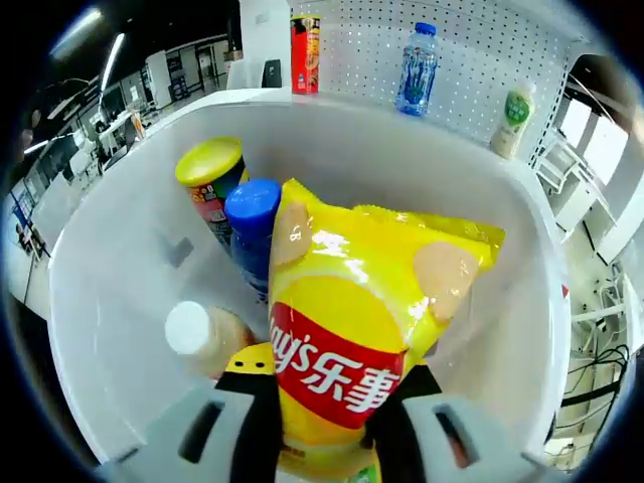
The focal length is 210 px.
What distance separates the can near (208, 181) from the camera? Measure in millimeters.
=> 149 mm
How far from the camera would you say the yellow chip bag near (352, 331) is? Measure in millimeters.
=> 59 mm
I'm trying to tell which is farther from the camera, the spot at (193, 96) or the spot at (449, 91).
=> the spot at (193, 96)
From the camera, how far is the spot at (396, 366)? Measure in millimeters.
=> 53 mm
